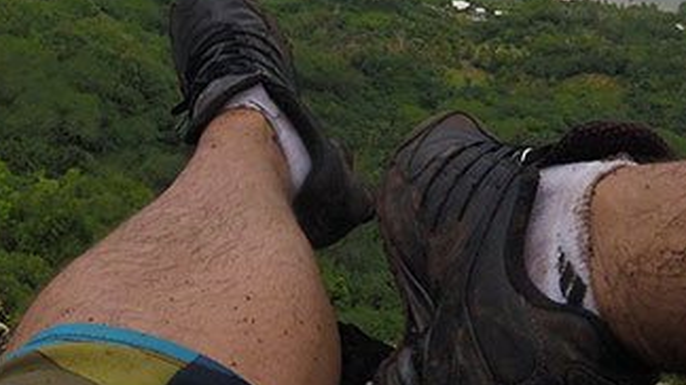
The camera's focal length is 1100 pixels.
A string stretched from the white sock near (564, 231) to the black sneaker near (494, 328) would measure 7.5 centimeters.
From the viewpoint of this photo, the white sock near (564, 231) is 68.2 centimeters away.
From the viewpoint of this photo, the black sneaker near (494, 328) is 66.3 centimeters away.
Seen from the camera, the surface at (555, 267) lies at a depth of 67.1 centimeters.
